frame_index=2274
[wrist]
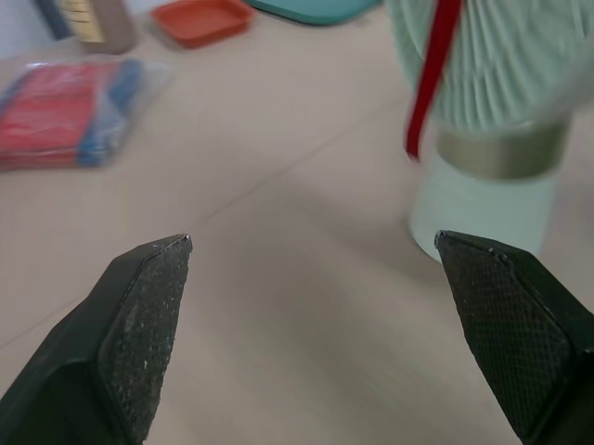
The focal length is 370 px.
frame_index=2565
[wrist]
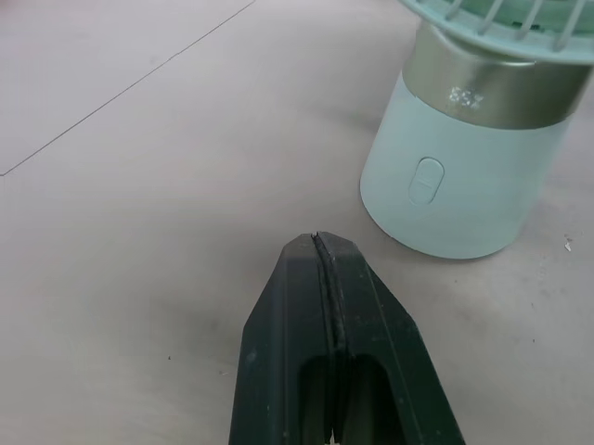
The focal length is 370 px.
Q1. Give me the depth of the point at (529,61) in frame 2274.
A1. Seen from the camera, the point at (529,61) in frame 2274 lies at a depth of 125 millimetres.

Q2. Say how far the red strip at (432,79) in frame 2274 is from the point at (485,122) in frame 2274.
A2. The point at (485,122) in frame 2274 lies at a distance from the red strip at (432,79) in frame 2274 of about 28 millimetres.

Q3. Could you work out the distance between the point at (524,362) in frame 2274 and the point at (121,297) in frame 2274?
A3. A string stretched from the point at (524,362) in frame 2274 to the point at (121,297) in frame 2274 would measure 73 millimetres.

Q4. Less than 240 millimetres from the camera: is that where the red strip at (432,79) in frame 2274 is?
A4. Yes.

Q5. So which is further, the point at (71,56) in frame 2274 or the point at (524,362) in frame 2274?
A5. When the point at (71,56) in frame 2274 and the point at (524,362) in frame 2274 are compared by camera distance, the farther is the point at (71,56) in frame 2274.

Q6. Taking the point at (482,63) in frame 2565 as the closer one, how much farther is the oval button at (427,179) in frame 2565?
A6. The oval button at (427,179) in frame 2565 sits deeper in the scene than the point at (482,63) in frame 2565, by 33 millimetres.

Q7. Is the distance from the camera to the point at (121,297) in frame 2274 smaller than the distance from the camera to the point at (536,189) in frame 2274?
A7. Yes.

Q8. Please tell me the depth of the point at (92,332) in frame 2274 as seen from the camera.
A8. From the lens, the point at (92,332) in frame 2274 is about 57 millimetres away.

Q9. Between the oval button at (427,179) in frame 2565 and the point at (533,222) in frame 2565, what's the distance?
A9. distance from the oval button at (427,179) in frame 2565 to the point at (533,222) in frame 2565 is roughly 74 millimetres

